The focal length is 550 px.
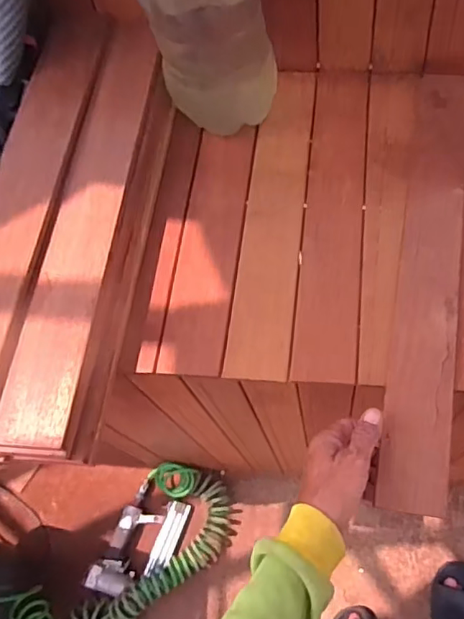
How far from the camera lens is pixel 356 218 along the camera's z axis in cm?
60.5

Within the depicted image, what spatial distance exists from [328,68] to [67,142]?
333mm

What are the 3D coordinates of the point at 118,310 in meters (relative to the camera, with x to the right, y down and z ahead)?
(-0.110, 0.002, 0.578)

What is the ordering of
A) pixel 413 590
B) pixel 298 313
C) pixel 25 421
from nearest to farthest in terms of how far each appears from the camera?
pixel 25 421 → pixel 298 313 → pixel 413 590

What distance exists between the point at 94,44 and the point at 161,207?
215mm

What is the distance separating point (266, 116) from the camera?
0.69 metres

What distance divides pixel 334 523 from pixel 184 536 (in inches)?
37.39

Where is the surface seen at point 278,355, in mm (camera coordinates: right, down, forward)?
(50, 48, 553)

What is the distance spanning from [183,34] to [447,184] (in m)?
0.32

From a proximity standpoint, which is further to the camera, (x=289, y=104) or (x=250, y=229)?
(x=289, y=104)

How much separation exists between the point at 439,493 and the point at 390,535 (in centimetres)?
85.7

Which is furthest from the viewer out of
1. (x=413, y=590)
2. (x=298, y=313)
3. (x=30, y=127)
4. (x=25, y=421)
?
(x=413, y=590)

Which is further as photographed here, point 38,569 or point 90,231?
point 38,569

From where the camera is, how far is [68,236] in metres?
0.58

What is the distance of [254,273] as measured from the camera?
1.957 ft

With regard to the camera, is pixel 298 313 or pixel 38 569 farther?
pixel 38 569

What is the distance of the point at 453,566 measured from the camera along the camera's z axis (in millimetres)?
1128

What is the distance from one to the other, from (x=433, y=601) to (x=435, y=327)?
86.8 cm

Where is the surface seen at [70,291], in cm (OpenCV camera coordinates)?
(-14.9, -1.6, 55.7)

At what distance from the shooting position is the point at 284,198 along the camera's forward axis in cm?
63.4

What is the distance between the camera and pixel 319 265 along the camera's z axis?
0.59 m

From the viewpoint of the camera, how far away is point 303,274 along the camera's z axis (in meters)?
0.59

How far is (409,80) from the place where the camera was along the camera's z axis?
0.68 meters
